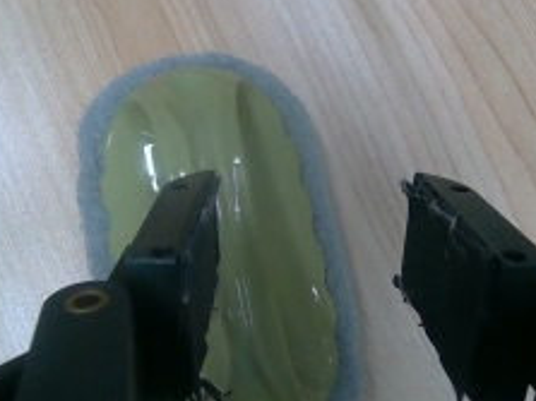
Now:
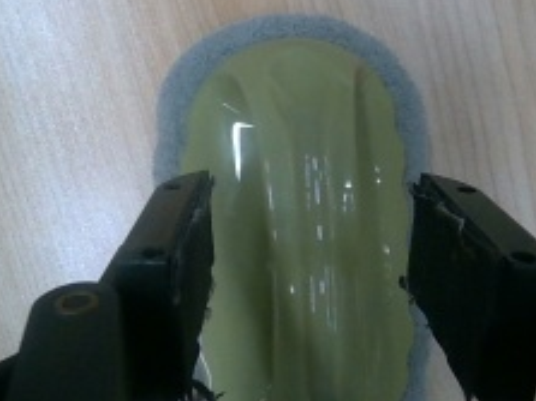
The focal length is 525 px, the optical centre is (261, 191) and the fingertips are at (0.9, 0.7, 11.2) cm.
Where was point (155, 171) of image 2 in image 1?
[79, 200]
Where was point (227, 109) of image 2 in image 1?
[137, 134]
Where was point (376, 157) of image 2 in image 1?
[272, 159]
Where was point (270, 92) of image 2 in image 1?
[171, 108]
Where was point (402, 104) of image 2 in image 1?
[290, 114]
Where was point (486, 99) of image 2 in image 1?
[367, 109]
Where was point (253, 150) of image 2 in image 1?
[161, 165]
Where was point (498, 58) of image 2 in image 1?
[370, 76]
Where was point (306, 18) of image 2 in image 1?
[198, 56]
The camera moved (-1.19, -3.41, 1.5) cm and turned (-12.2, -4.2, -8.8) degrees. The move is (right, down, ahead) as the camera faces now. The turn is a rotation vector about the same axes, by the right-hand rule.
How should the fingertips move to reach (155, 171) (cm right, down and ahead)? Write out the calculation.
In image 1: (79, 200)
Lens distortion: small
Corrected for the turn = (79, 200) rotated by (12.2, 4.2, 8.8) degrees = (127, 63)
Shift in y = 63 - 171 = -108 px
Pixels from centre = 63 - 191 = -128 px
Depth = (focal length * move down - pixels from centre * move ahead) / shift = (525 * (-3.41) - (-128) * 1.5) / (-108) = (-1790.25 - (-192)) / (-108) = -1598.25 / (-108) = 14.8 cm
Right of the camera = (x - centre x) * depth / focal length = (155 - 261) * 14.8 / 525 = -3.0 cm
Down from the camera = (y - centre y) * depth / focal length = (171 - 191) * 14.8 / 525 = -0.6 cm
Offset = (right, down, depth) - fingertips = (-3.0, -0.6, 14.8) - (0.9, 0.7, 11.2) = (-3.9, -1.3, 3.6) cm
Is that point where the fingertips would close? no
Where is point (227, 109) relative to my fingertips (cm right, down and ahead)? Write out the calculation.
In image 1: (137, 134)
Lens distortion: small
Corrected for the turn = (137, 134) rotated by (12.2, 4.2, 8.8) degrees = (191, 2)
Shift in y = 2 - 109 = -107 px
Pixels from centre = 2 - 191 = -189 px
Depth = (focal length * move down - pixels from centre * move ahead) / shift = (525 * (-3.41) - (-189) * 1.5) / (-107) = (-1790.25 - (-283.5)) / (-107) = -1506.75 / (-107) = 14.1 cm
Right of the camera = (x - centre x) * depth / focal length = (227 - 261) * 14.1 / 525 = -0.9 cm
Down from the camera = (y - centre y) * depth / focal length = (109 - 191) * 14.1 / 525 = -2.2 cm
Offset = (right, down, depth) - fingertips = (-0.9, -2.2, 14.1) - (0.9, 0.7, 11.2) = (-1.8, -2.9, 2.9) cm
Is that point where the fingertips would close? no
